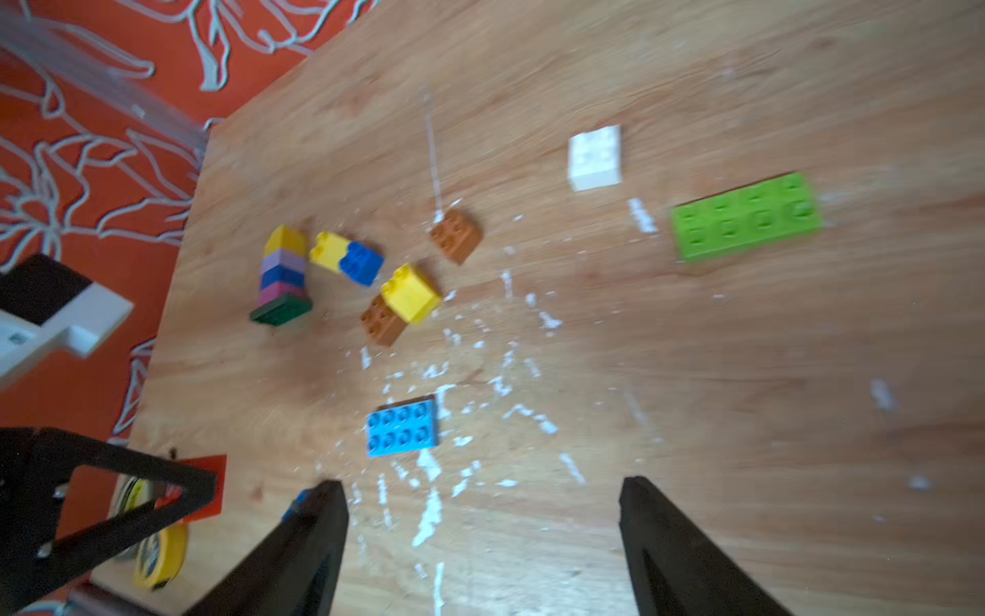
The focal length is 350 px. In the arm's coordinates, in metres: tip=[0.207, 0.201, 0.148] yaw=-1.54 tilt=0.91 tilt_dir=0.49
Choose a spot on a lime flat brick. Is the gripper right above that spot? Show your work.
Lime flat brick: pixel (746, 215)
Spot straight below the gripper: (596, 459)
Error right in the image ~ 0.096 m
Error up in the image ~ 0.122 m
Image right, in the arm's axes = (cos(yaw), sin(yaw)) = (cos(-1.54), sin(-1.54)) = (0.031, -1.000)
Image up, in the arm's axes = (-sin(yaw), cos(yaw)) = (1.000, 0.031)
Move = error right * image right + error up * image up = 0.096 * (0.031, -1.000) + 0.122 * (1.000, 0.031) = (0.125, -0.092) m
Target = tip + move = (0.207, 0.201) + (0.125, -0.092) = (0.332, 0.109) m
Distance to move = sqrt(0.125**2 + (-0.092)**2) = 0.155 m
Lined up (within 0.02 m)? 0.155 >= 0.02, so no
